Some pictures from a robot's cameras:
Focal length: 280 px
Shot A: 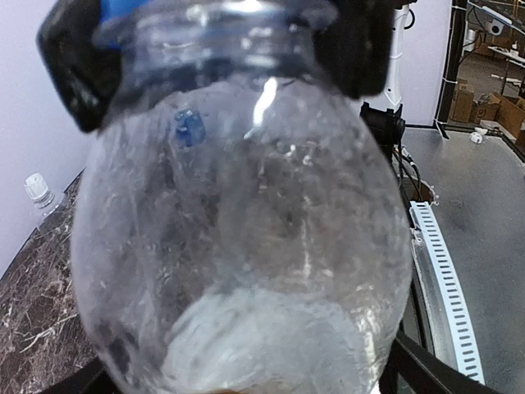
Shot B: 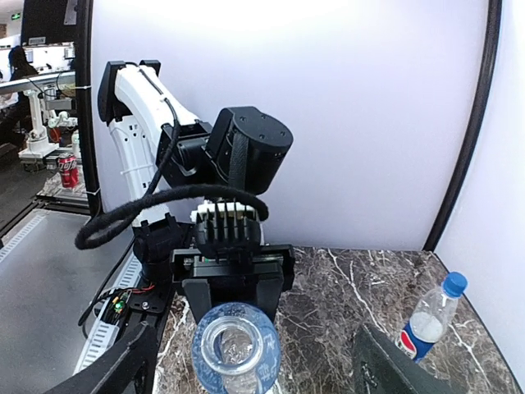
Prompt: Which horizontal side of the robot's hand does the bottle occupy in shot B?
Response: right

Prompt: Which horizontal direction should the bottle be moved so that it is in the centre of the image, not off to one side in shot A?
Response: right

